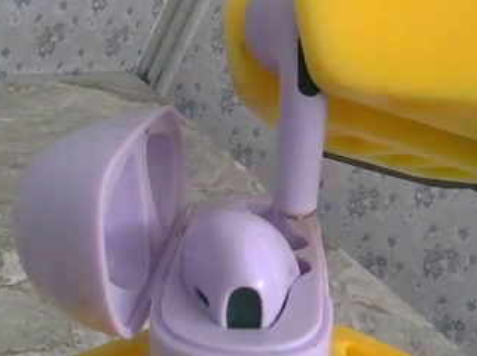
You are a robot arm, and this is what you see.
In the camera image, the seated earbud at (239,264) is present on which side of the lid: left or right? right
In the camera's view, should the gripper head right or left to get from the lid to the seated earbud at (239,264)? right
